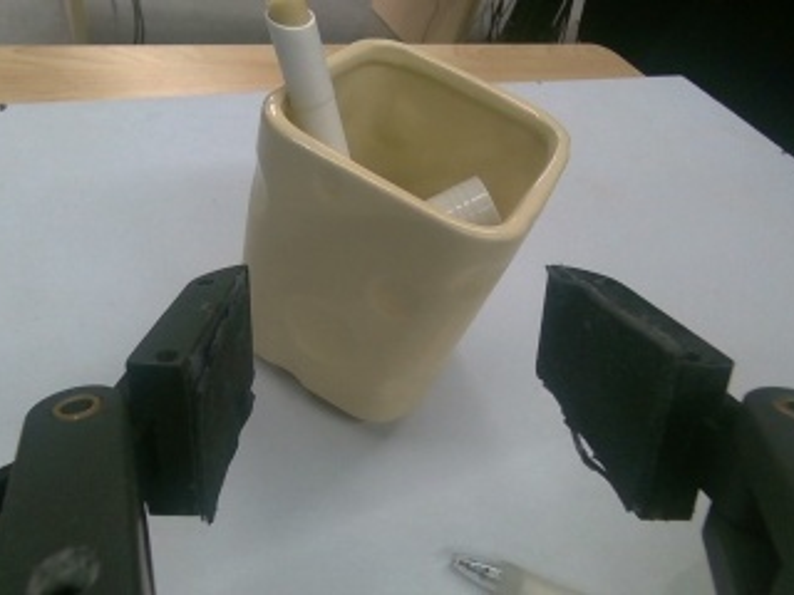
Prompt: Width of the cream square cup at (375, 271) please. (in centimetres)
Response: 7.7

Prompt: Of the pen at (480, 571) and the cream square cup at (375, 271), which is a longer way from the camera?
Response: pen

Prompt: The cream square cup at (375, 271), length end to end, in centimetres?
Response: 12.6

